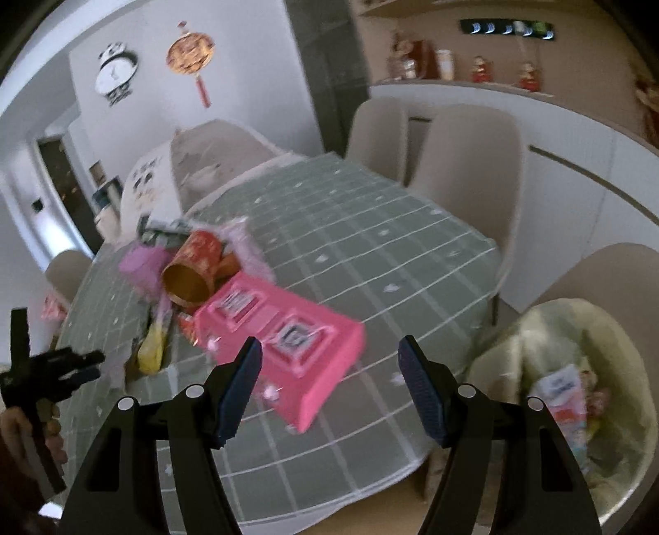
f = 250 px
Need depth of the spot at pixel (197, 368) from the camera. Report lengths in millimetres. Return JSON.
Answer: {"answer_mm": 246}
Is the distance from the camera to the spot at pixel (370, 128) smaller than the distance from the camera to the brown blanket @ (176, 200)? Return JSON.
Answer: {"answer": null}
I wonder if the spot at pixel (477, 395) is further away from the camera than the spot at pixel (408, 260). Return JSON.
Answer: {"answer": false}
